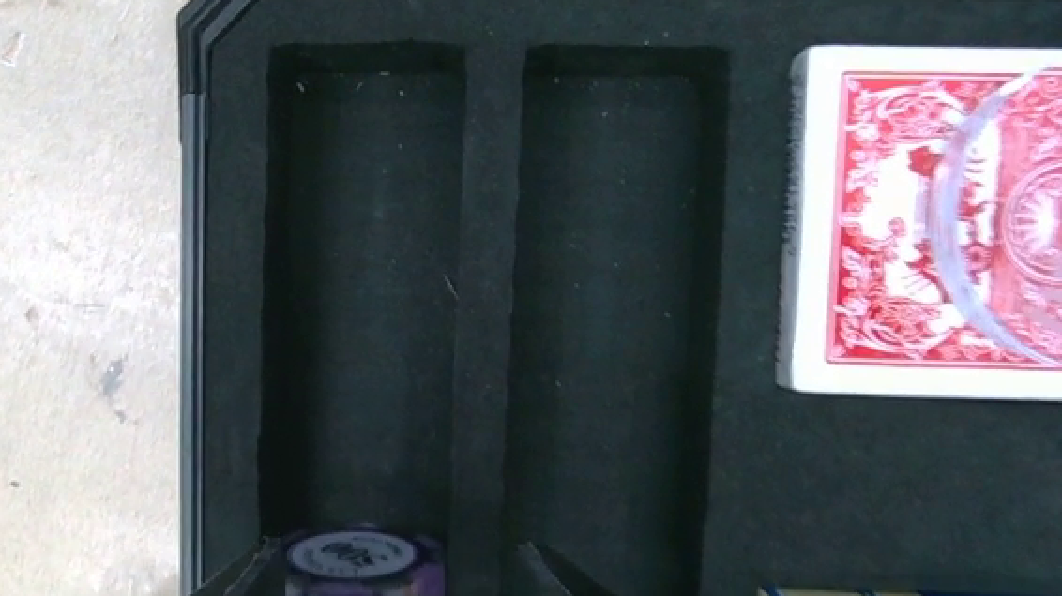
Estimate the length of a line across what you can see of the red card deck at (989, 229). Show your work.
Physical size ~ 6.5 cm
Edge pixels: (989, 49), (989, 398)
Size in the image = 398 - 49 = 349 px
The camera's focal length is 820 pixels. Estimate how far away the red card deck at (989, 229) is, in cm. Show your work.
Depth = focal length * physical size / size in the image = 820 * 6.5 / 349 = 15.3 cm
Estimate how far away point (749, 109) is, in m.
0.158
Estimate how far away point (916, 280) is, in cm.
15.2
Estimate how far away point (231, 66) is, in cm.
16.4
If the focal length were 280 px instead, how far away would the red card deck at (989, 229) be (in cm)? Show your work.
Depth = focal length * physical size / size in the image = 280 * 6.5 / 349 = 5.2 cm
